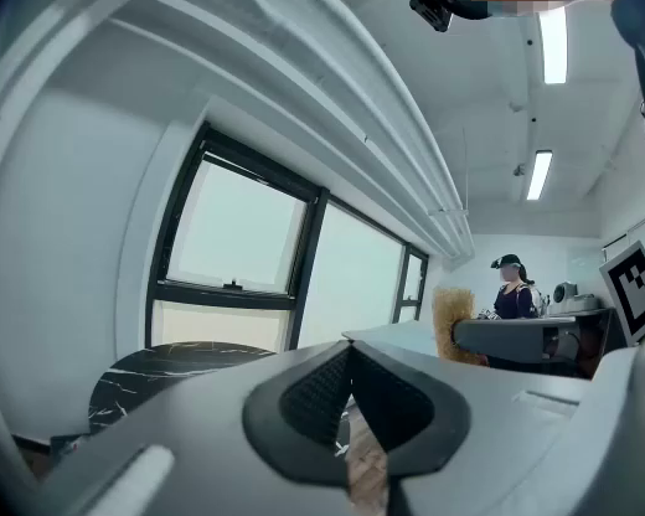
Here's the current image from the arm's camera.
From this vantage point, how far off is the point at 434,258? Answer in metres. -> Somewhere near 3.175 m.
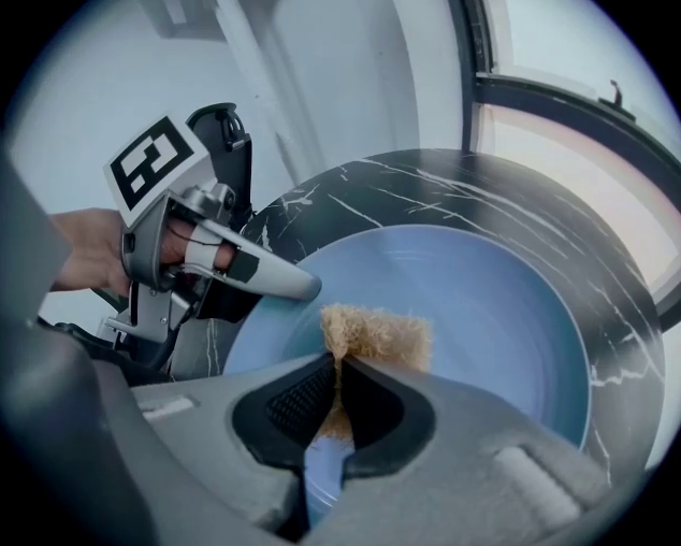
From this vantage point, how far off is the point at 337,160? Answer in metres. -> Somewhere near 0.804 m.
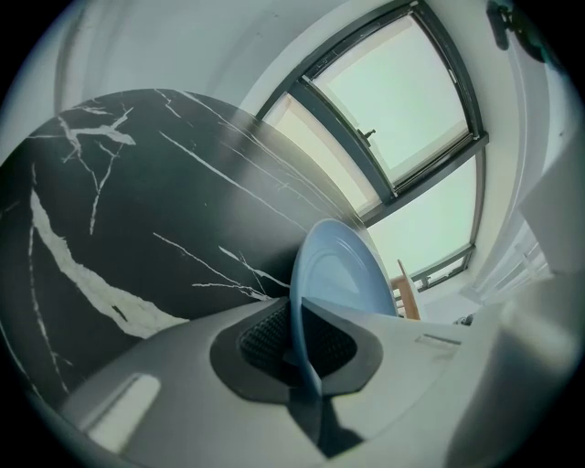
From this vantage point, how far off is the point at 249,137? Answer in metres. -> Somewhere near 0.234 m.
